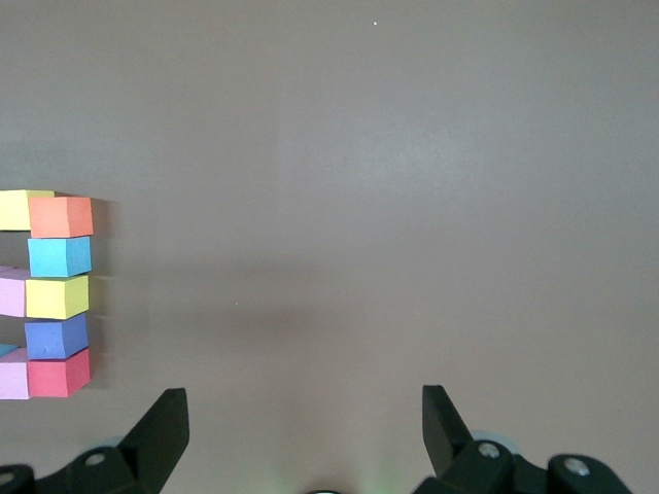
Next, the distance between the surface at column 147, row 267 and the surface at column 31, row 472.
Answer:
Approximately 59.9 cm
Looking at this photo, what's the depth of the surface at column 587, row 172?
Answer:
Approximately 63.9 cm
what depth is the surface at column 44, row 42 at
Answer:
Approximately 63.0 cm
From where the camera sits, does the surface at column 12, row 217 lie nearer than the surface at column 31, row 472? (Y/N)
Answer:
N
